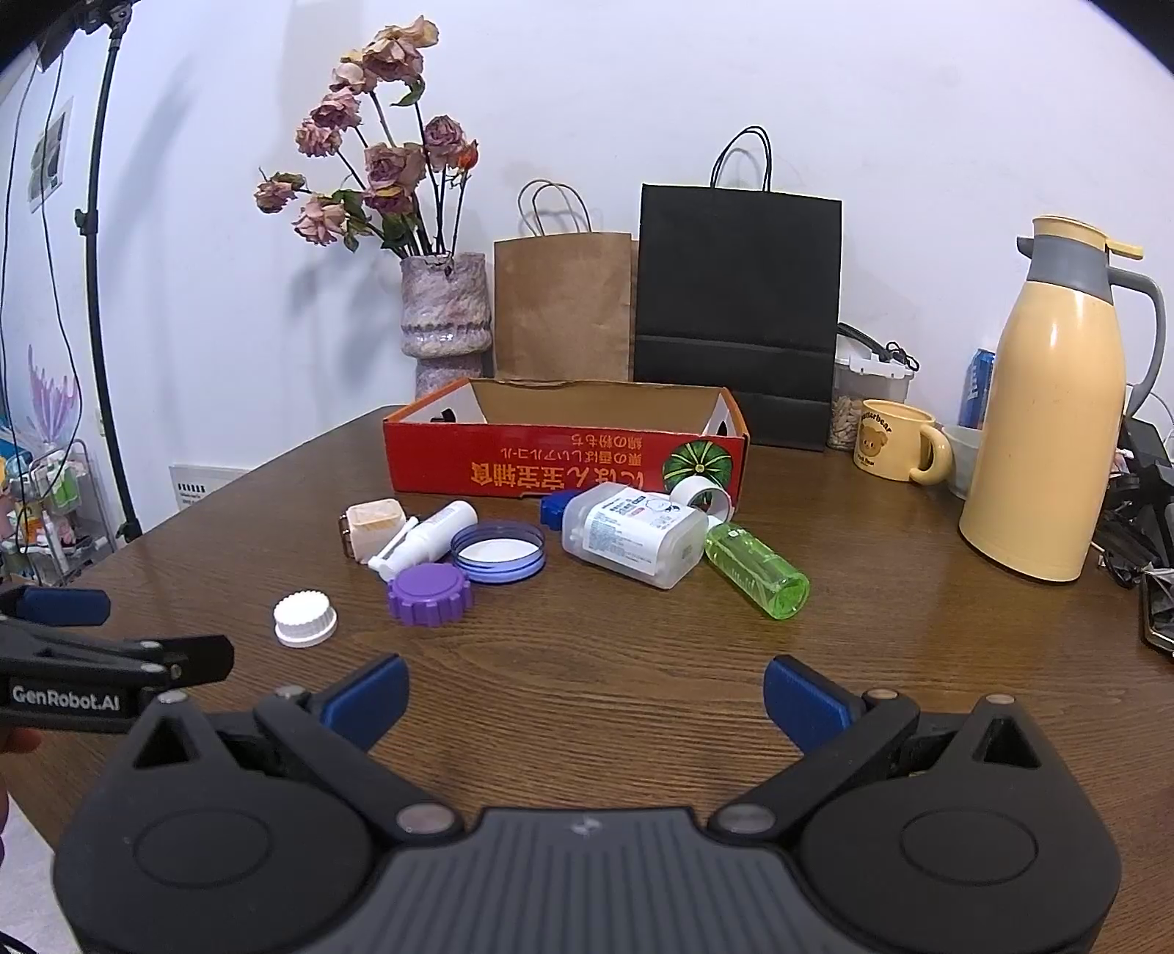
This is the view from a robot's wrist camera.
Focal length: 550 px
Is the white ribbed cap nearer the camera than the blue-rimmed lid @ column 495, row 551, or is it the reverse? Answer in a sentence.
The white ribbed cap is closest.
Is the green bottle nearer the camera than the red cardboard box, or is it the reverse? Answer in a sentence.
The green bottle is closest.
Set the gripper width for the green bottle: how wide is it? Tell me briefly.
Just about 3.1 centimeters.
